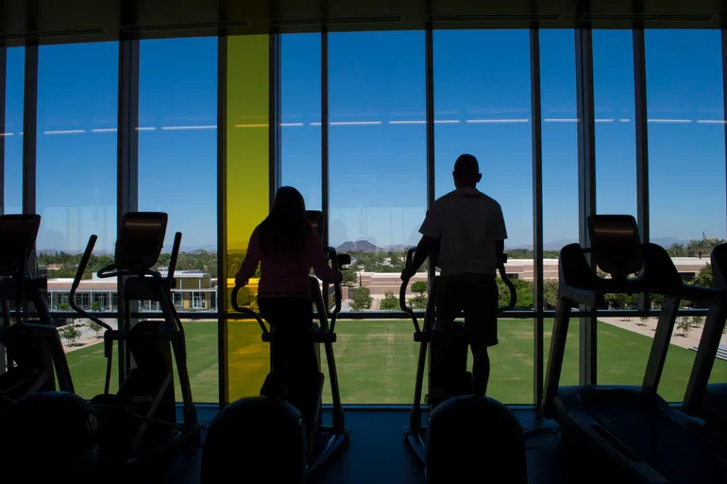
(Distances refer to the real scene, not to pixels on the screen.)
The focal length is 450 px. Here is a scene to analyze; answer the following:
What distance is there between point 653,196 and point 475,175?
96.5 inches

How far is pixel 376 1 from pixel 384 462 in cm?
355

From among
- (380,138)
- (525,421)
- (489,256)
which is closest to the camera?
(489,256)

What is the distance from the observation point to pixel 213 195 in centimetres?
443

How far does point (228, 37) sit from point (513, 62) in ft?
9.05

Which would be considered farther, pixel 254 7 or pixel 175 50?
pixel 175 50

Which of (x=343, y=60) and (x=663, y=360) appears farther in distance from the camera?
(x=343, y=60)

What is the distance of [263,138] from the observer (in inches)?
170

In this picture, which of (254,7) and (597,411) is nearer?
(597,411)

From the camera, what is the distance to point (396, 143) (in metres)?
4.41

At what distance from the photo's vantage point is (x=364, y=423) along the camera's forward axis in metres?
3.69

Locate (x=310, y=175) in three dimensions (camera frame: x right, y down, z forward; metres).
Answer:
(-0.51, -0.64, 4.38)

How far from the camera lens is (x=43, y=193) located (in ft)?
15.2

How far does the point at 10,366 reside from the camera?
4.30 m

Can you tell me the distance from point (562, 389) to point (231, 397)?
111 inches

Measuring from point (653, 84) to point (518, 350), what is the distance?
9.38ft

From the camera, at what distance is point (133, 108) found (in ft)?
14.8

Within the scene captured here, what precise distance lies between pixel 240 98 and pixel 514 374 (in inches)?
146

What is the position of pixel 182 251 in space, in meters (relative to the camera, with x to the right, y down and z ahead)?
(-1.82, 0.10, 4.56)

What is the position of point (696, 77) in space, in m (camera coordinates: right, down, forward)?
(3.29, -1.62, 4.48)

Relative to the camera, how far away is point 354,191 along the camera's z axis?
14.4 feet

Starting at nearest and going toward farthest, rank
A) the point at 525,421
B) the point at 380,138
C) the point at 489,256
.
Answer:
1. the point at 489,256
2. the point at 525,421
3. the point at 380,138

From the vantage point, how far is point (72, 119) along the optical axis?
4.64 m
